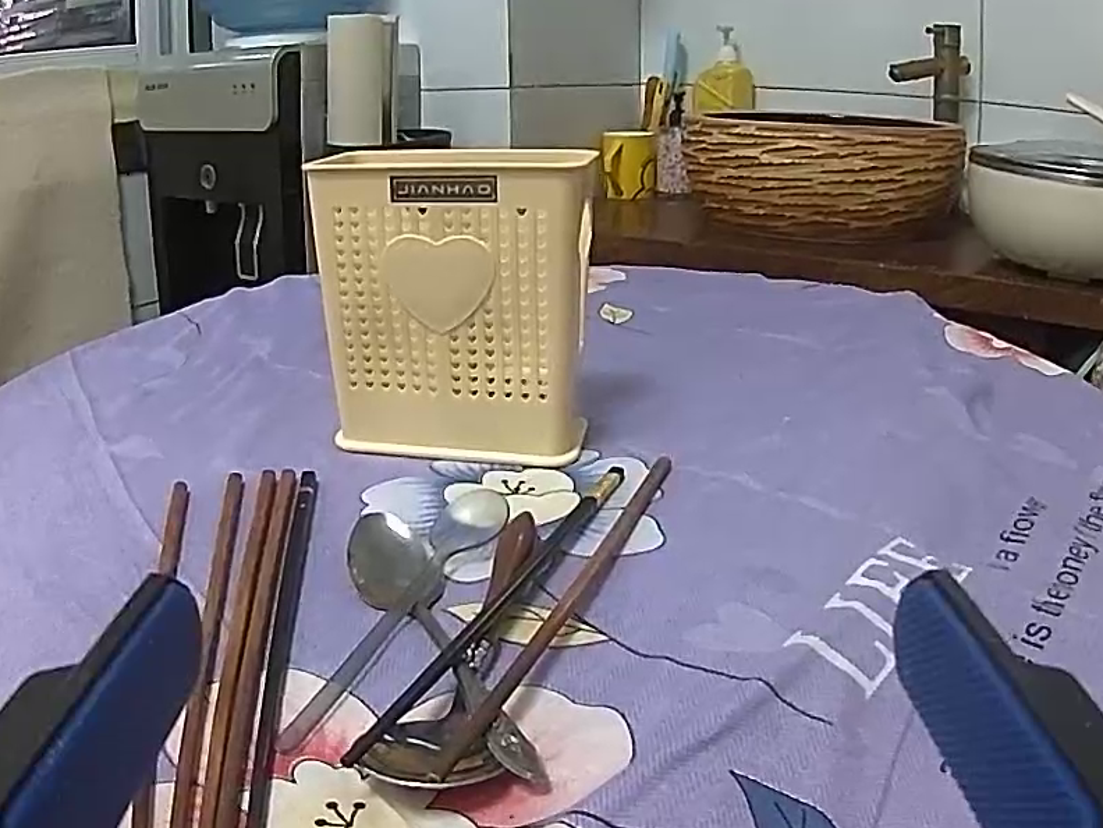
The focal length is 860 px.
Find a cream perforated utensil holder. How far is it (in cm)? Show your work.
Position in the image: (454, 262)
Edge pixels: (451, 149), (451, 457)
Size in pixels = 457 - 149 = 308 px
True size: about 16.2 cm
Distance from the camera = focal length * true size / size in pixels = 860 * 16.2 / 308 = 45.2 cm
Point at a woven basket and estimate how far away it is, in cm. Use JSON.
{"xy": [779, 173], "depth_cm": 96.7}
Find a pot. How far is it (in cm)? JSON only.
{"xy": [1073, 211], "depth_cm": 75.5}
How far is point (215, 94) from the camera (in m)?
1.059
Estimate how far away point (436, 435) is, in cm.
45.3
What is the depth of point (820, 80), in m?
1.318
